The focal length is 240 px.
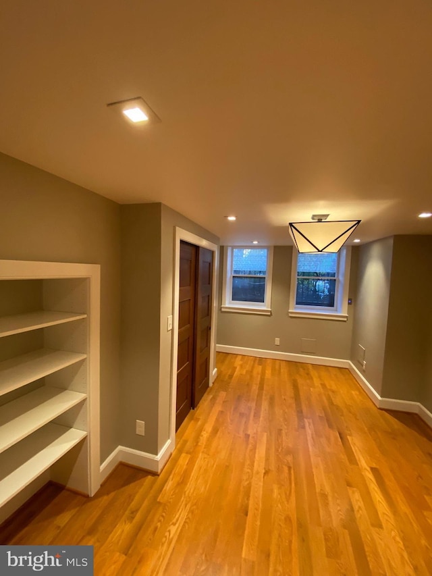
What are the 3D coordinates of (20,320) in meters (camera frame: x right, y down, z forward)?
(-1.14, 0.19, 1.39)

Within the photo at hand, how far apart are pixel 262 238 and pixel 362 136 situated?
9.40ft

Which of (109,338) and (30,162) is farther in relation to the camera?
(109,338)

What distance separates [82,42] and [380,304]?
12.4 ft

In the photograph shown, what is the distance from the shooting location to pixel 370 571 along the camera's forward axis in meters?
1.39

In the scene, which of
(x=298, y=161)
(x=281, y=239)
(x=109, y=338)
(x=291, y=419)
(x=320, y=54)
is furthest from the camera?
(x=281, y=239)

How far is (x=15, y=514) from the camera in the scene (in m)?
1.63

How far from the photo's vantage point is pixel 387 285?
10.0 ft

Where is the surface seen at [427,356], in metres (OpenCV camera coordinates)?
(2.61, 0.84, 2.92)

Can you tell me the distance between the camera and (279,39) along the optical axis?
1.85 feet

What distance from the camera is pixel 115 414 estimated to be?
2.05 m

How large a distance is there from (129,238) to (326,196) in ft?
4.95

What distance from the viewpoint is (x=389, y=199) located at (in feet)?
5.39

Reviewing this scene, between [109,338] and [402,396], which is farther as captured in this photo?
[402,396]

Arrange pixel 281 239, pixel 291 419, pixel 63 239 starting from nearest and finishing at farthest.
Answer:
1. pixel 63 239
2. pixel 291 419
3. pixel 281 239

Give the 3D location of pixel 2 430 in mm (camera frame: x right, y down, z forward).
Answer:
(-1193, 795, 1323)

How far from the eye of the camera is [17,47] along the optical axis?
60 centimetres

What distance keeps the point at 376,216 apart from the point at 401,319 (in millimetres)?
1647

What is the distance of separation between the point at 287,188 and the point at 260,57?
0.94 m

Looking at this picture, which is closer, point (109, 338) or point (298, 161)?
point (298, 161)

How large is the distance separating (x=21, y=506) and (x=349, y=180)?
3053 millimetres

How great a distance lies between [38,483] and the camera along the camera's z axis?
1809 mm

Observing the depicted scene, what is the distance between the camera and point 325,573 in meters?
1.38
